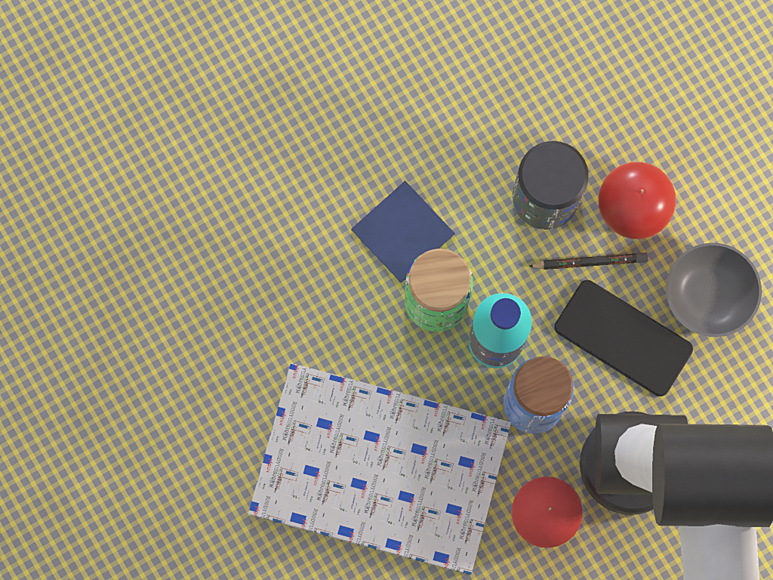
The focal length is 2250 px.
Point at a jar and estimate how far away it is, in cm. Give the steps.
Pixel: (438, 290)
Edges: (406, 286), (470, 293)
Size in pixels = √((470 − 406)² + (293 − 286)²) = 64 px
Actual size ≈ 6.7 cm
Depth = focal length × actual size / size in pixels = 2250 × 6.7 / 64 = 235.5 cm
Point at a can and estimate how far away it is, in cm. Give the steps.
Pixel: (549, 184)
Edges: (517, 174), (582, 196)
Size in pixels = √((582 − 517)² + (196 − 174)²) = 69 px
Actual size ≈ 7.2 cm
Depth = focal length × actual size / size in pixels = 2250 × 7.2 / 69 = 234.8 cm
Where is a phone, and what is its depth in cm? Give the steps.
Pixel: (623, 337)
Edges: (567, 303), (679, 372)
Size in pixels = √((679 − 567)² + (372 − 303)²) = 132 px
Actual size ≈ 14.1 cm
Depth = focal length × actual size / size in pixels = 2250 × 14.1 / 132 = 240.3 cm
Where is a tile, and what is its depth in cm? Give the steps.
Pixel: (401, 229)
Edges: (376, 256), (429, 207)
Size in pixels = √((429 − 376)² + (256 − 207)²) = 72 px
Actual size ≈ 8.0 cm
Depth = focal length × actual size / size in pixels = 2250 × 8.0 / 72 = 250.0 cm
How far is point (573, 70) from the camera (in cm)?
249.2
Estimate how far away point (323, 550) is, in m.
2.40
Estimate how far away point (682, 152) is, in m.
2.48
